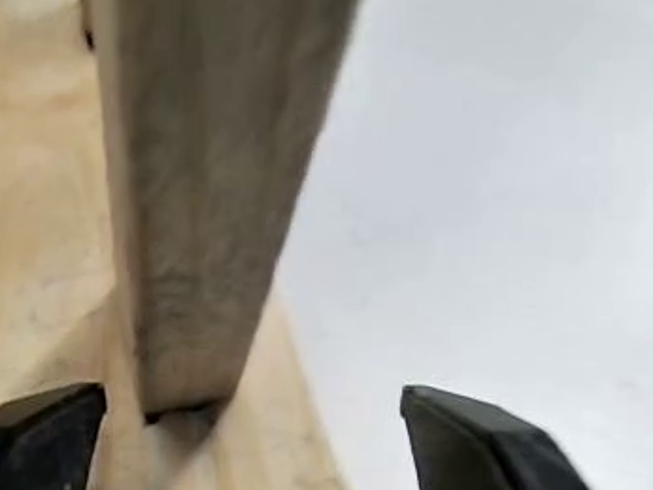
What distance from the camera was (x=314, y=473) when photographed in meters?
0.105

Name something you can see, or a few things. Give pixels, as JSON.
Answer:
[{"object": "leg", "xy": [204, 114]}]

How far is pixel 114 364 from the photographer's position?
0.386 ft

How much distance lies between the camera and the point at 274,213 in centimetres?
7.1

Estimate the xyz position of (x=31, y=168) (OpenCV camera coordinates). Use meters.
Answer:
(-0.088, -0.023, 0.166)

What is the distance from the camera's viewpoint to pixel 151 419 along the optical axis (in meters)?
0.110

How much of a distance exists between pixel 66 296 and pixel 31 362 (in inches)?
0.88

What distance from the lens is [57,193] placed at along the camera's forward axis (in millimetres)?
158

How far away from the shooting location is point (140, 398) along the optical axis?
0.107 meters

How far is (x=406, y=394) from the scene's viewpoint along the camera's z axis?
8.8 centimetres

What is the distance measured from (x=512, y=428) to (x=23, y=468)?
0.061 metres

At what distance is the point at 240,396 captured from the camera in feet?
0.376

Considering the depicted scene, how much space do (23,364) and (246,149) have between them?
0.083 metres

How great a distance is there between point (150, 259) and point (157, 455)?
52 millimetres

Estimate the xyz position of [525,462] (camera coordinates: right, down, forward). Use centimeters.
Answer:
(2.3, 2.5, 6.7)
